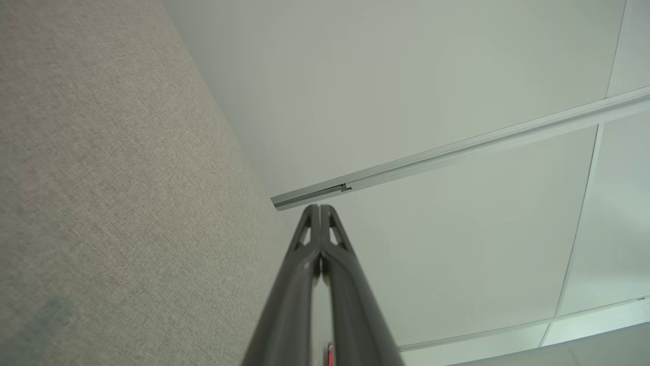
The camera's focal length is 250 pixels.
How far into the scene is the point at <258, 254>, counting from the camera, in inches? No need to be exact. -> ~13 in
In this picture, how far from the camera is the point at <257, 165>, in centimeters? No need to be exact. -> ~74 cm
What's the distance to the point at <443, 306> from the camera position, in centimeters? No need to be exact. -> ~112 cm
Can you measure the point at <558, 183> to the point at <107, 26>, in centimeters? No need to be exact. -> ~112 cm
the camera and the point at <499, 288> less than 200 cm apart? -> Yes
